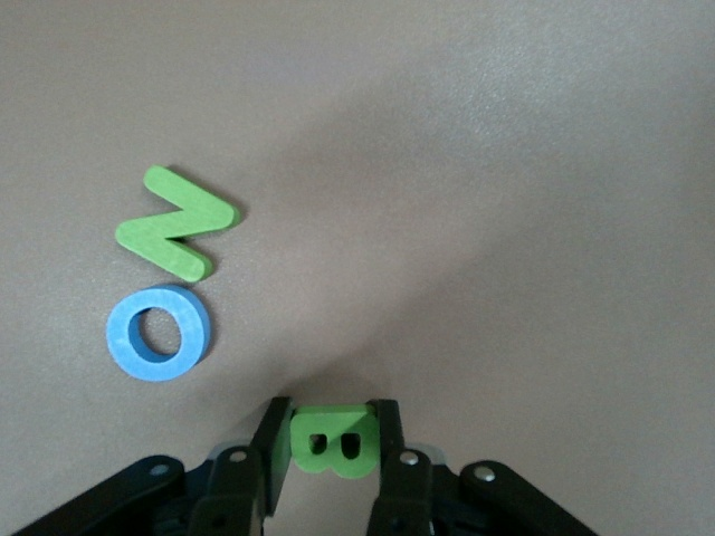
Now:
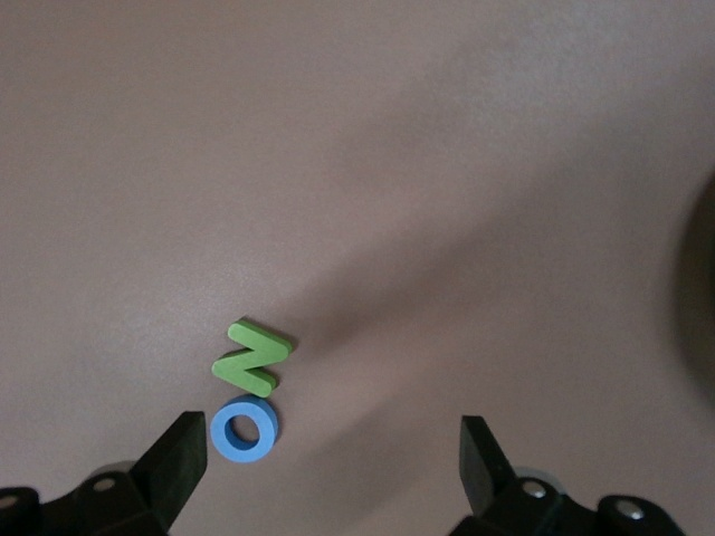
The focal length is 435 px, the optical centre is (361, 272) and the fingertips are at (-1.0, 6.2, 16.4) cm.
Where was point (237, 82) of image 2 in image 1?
out of view
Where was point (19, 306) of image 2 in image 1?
out of view
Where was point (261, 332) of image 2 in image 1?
[195, 184]
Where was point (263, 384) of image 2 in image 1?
[192, 262]
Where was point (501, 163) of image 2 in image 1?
out of view
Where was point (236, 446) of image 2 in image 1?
[143, 355]
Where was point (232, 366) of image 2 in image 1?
[148, 232]
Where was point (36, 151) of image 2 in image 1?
out of view
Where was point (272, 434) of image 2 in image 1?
[199, 342]
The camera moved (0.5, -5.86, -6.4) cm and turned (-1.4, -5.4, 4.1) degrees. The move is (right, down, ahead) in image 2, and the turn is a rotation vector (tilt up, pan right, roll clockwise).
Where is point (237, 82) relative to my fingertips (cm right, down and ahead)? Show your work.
In image 1: out of view, so can't triangulate
Depth ≈ 20.3 cm
Right of the camera = (x − centre x) × depth / focal length = (237 − 361) × 20.3 / 435 = -5.8 cm
Down from the camera = (y − centre y) × depth / focal length = (82 − 272) × 20.3 / 435 = -8.9 cm
Offset = (right, down, depth) − fingertips = (-5.8, -8.9, 20.3) − (-1.0, 6.2, 16.4) = (-4.8, -15.1, 3.9) cm
Is that point where the fingertips would close? no
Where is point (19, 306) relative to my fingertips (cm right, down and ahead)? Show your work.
In image 1: out of view, so can't triangulate
Depth ≈ 21.9 cm
Right of the camera ≈ -17.4 cm
Down from the camera ≈ 1.7 cm
Offset = (right, down, depth) − fingertips = (-17.4, 1.7, 21.9) − (-1.0, 6.2, 16.4) = (-16.4, -4.5, 5.5) cm
Is that point where the fingertips would close? no
